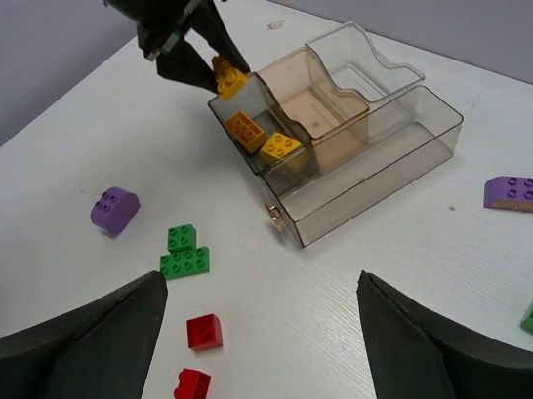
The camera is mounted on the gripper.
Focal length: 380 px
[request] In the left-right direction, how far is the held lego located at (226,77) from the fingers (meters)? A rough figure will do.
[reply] 0.05 left
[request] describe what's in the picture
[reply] A black gripper holds a yellow-orange toy brick over a clear plastic organizer on a white table, with purple, green and red bricks scattered around.
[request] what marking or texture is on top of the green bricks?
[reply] They have raised round studs on top.
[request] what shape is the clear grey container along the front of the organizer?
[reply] long rectangular box, open top
